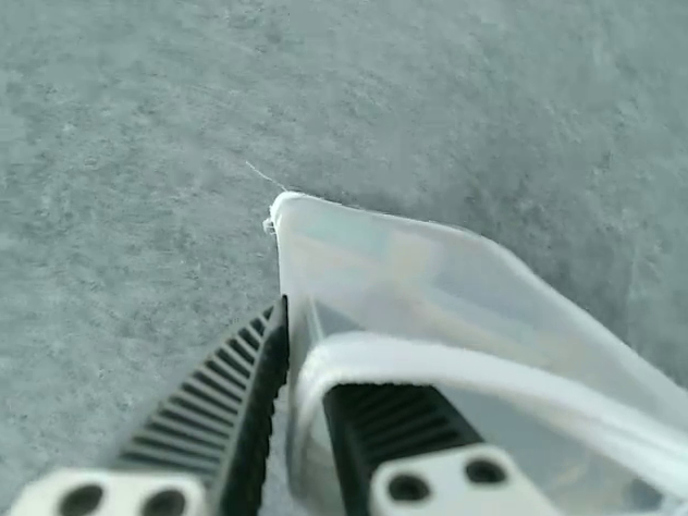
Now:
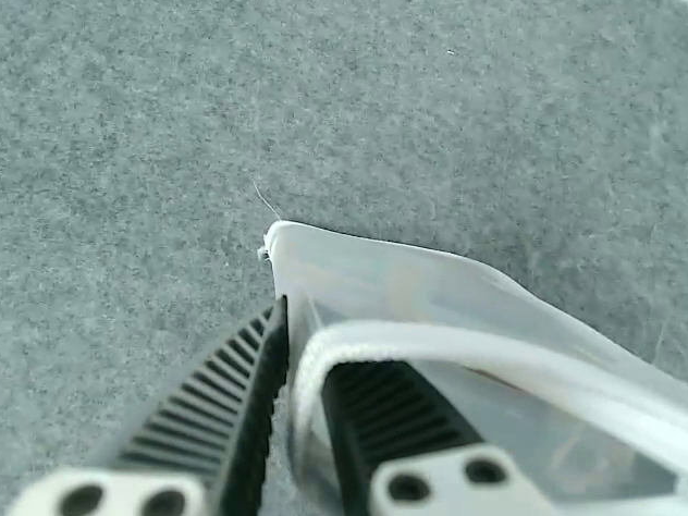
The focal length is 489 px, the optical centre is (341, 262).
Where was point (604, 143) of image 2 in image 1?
[553, 83]
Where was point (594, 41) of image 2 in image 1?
out of view
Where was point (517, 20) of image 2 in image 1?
out of view
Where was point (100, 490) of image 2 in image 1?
on the gripper
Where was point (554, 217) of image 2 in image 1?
[512, 167]
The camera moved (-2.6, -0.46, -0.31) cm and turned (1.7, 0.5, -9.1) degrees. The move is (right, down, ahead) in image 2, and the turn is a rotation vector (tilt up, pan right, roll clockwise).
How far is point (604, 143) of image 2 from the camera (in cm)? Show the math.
Match in image 1: (553, 83)
Lens distortion: small
Without the rotation = (553, 83) rotated by (-1.7, -0.5, 9.1) degrees = (570, 135)
Parallax in x = 570 - 604 = -34 px
Pixels from centre = 570 - 341 = 229 px
Depth = (focal length * move right - pixels from centre * move ahead) / parallax = (489 * (-2.6) - 229 * (-0.31)) / (-34) = (-1271.4 - (-70.99)) / (-34) = -1200.41 / (-34) = 35.3 cm
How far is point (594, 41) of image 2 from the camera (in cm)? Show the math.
Match in image 1: out of view, so can't triangulate
Depth by eye ≈ 36.9 cm
